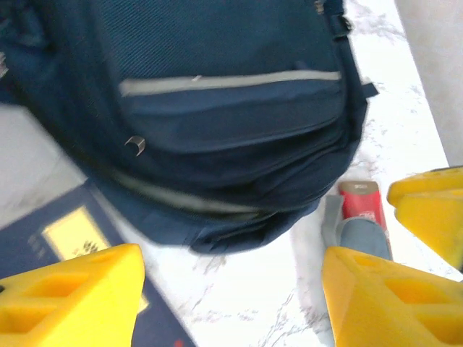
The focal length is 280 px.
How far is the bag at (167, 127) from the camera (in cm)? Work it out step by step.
Actual size ≈ 29.3 cm
Edge pixels: (44, 127), (362, 127)
Size in the image = 362 - 44 = 318 px
Distance from the camera = focal length · actual size / size in the image = 280 · 29.3 / 318 = 25.8 cm
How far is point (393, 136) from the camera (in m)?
0.48
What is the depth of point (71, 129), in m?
0.20
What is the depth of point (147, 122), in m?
0.20
